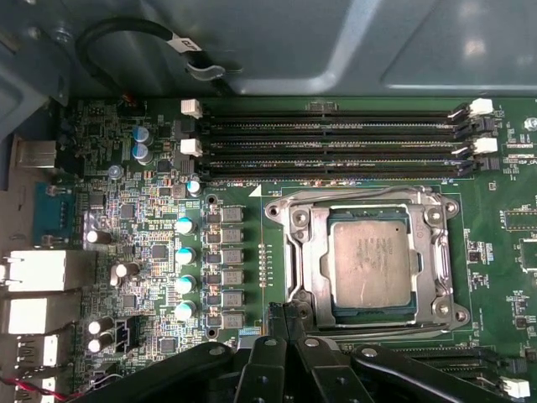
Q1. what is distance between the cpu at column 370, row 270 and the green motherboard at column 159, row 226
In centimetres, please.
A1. 11.0 centimetres

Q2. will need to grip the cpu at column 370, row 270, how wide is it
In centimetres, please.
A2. 4.1 centimetres

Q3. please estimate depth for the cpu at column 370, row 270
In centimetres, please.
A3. 16.5 centimetres

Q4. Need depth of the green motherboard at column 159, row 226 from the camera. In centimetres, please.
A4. 17.3 centimetres

